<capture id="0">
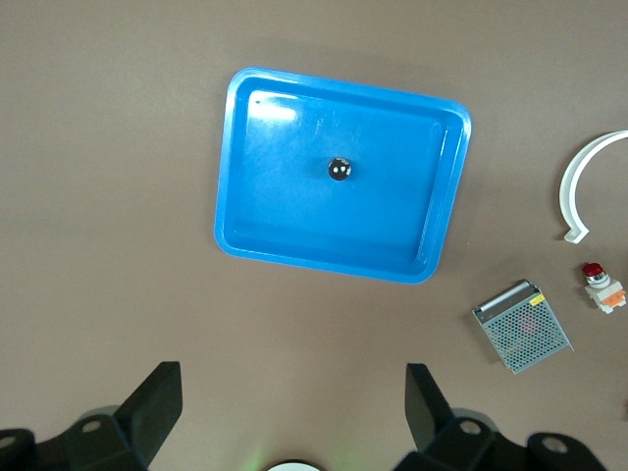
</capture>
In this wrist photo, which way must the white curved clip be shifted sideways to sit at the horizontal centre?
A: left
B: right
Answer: A
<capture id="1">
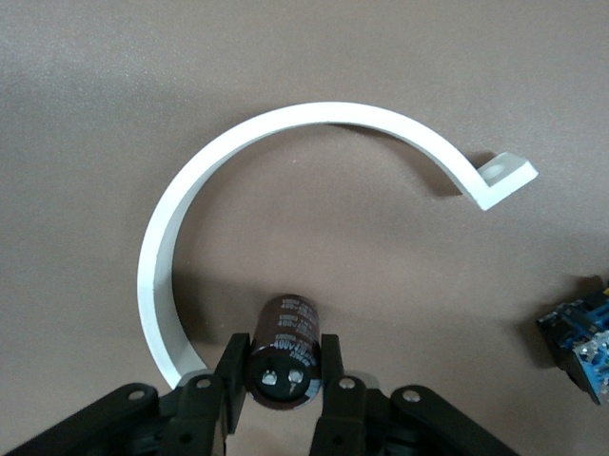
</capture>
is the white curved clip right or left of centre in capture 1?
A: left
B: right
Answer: A
